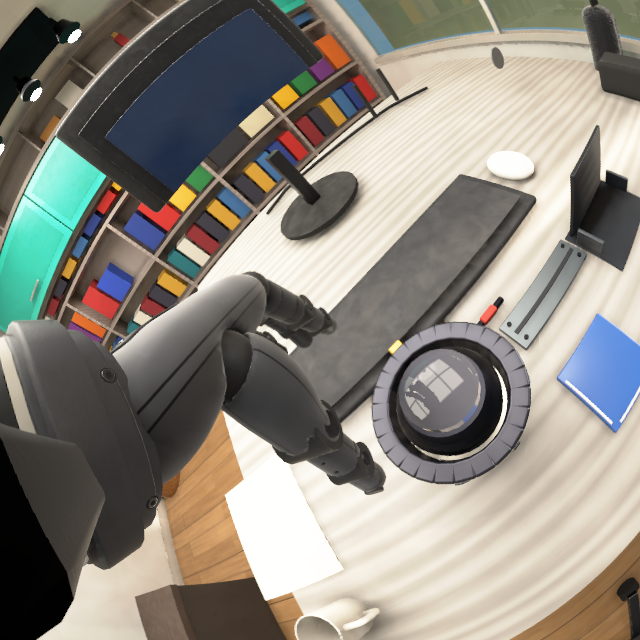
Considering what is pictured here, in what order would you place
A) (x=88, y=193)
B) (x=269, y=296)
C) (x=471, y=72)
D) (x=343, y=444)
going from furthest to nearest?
(x=88, y=193) > (x=471, y=72) > (x=269, y=296) > (x=343, y=444)

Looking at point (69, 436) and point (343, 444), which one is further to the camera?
point (343, 444)

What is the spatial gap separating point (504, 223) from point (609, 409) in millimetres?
381

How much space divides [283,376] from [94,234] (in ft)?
8.488

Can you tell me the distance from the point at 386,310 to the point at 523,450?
34.0cm

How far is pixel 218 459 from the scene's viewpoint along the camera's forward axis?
5.745 feet

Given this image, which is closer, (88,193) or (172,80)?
(172,80)

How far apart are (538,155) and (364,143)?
721 mm

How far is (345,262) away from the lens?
2.284 ft

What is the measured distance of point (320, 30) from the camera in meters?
1.461

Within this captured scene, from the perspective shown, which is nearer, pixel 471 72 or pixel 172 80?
pixel 172 80

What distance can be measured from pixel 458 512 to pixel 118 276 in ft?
8.232

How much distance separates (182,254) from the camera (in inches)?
81.35

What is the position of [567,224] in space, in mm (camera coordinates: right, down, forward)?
(471, -182, 362)

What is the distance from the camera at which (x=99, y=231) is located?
5.159 ft

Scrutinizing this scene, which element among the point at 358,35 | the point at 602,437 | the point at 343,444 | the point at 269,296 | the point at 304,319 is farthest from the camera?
the point at 358,35

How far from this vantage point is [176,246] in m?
2.149

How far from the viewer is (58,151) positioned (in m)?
1.058

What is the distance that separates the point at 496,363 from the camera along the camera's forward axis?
0.741ft

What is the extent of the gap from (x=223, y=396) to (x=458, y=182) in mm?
679

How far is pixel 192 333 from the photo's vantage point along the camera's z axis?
0.073 metres

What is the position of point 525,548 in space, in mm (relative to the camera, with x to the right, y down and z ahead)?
(272, 302, 207)

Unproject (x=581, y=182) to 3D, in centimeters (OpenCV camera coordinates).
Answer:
(42.7, -22.5, 27.2)
